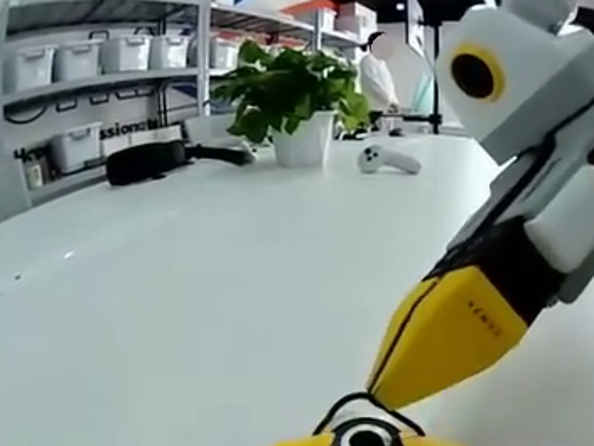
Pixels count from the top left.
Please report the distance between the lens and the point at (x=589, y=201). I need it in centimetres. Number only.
9.4
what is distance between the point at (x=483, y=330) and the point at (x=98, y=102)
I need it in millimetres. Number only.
2886
